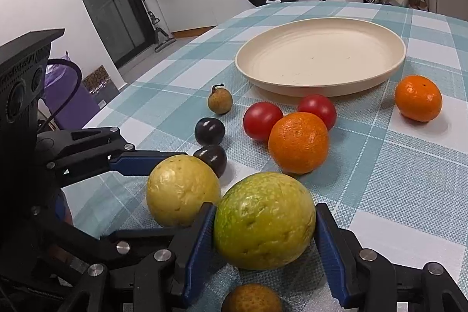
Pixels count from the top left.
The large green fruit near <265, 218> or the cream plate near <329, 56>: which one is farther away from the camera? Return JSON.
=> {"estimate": "cream plate"}
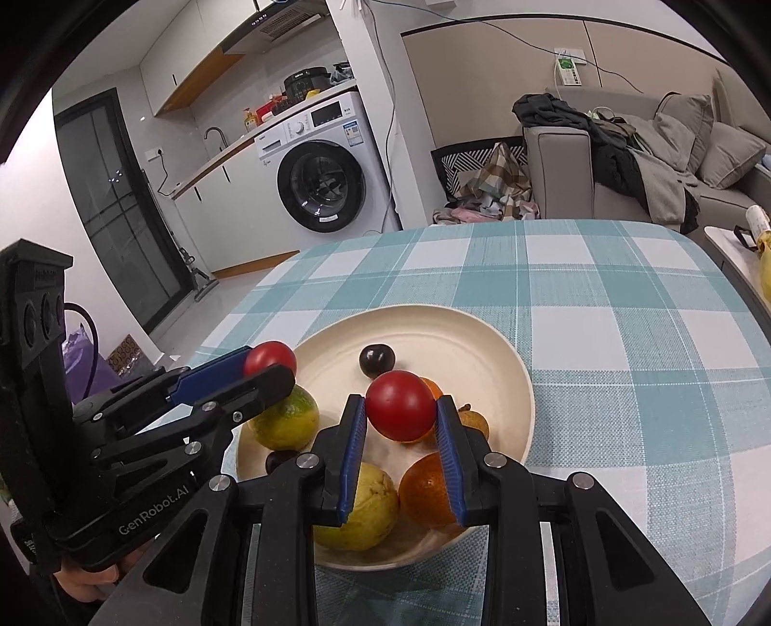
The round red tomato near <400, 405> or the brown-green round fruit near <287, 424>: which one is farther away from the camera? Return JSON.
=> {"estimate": "brown-green round fruit"}
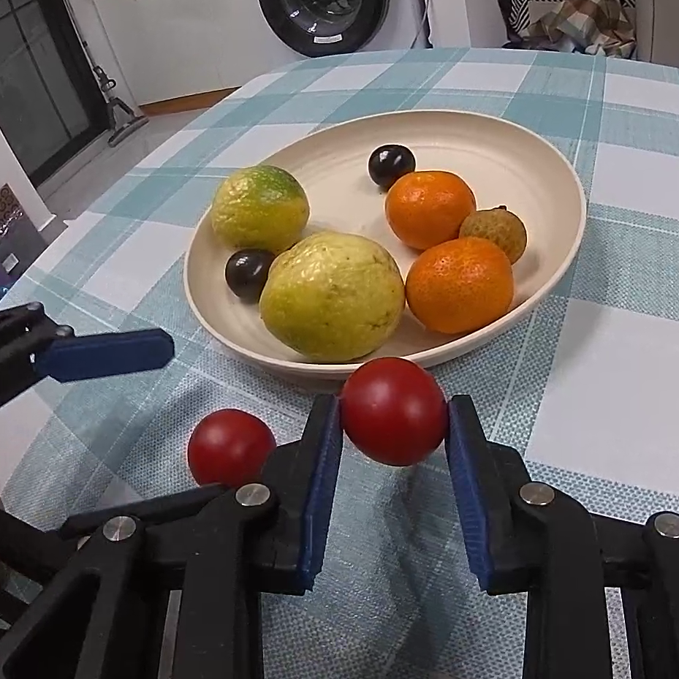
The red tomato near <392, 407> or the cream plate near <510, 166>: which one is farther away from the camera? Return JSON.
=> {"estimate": "cream plate"}
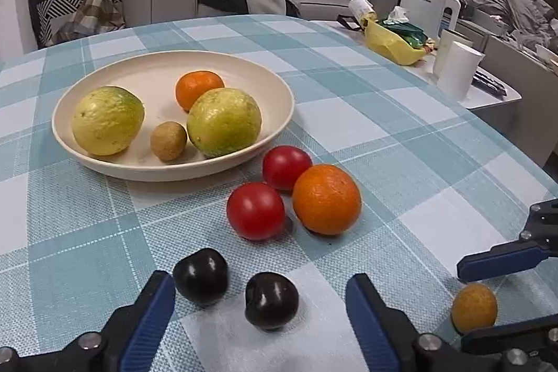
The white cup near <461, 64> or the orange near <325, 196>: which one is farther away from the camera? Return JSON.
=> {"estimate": "white cup"}
